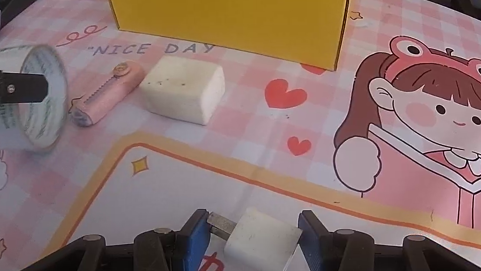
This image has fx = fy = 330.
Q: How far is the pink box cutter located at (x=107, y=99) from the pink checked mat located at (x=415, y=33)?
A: Roughly 321 millimetres.
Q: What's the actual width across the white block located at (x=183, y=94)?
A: Roughly 61 millimetres.
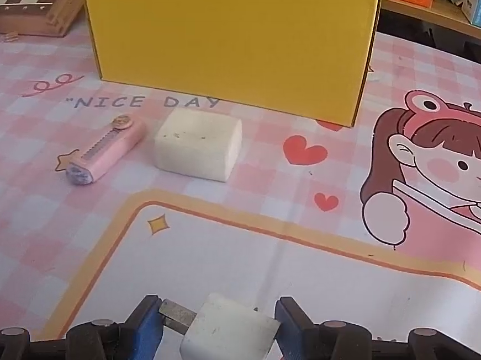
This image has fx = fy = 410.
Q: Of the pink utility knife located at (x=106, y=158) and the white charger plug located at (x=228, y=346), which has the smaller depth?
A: The white charger plug.
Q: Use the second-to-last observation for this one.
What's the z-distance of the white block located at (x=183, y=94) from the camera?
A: Roughly 223 millimetres.
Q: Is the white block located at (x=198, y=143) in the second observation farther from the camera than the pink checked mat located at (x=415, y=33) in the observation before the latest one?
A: No.
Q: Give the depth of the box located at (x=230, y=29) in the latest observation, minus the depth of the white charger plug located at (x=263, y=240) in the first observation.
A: 168 millimetres.
